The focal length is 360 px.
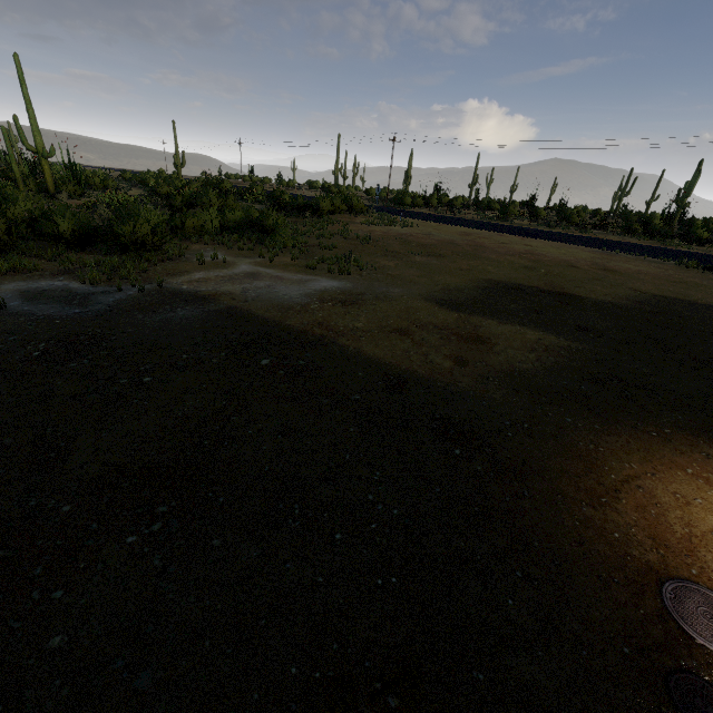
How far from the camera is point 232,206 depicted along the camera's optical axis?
28.3 m

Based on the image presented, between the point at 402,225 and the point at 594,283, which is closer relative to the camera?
the point at 594,283

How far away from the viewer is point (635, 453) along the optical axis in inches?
201

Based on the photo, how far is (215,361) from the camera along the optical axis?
6941 mm

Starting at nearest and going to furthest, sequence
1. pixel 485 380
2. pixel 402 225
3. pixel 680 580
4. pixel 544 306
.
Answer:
pixel 680 580
pixel 485 380
pixel 544 306
pixel 402 225

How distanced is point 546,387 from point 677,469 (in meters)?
2.38

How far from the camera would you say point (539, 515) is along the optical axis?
4004mm

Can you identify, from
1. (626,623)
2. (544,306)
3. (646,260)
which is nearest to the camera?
(626,623)

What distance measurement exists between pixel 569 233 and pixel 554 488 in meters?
35.6

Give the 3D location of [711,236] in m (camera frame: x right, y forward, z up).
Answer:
(41.74, 41.94, 14.09)

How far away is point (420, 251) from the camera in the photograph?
19.8 metres

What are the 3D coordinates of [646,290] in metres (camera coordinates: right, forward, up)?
(12.06, 14.81, 2.75)

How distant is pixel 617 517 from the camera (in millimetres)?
4023

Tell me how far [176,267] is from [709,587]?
15.3 meters

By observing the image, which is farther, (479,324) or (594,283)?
(594,283)

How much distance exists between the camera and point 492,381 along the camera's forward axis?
6.96 meters

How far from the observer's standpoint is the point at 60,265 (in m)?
12.4

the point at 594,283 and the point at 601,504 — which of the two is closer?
the point at 601,504

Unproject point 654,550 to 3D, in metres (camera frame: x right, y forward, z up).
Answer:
(3.05, 3.65, -1.99)

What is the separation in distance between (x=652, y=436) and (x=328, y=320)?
6.92 m

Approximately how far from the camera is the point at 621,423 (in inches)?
232

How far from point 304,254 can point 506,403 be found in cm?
1365

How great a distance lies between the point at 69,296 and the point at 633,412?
13447mm
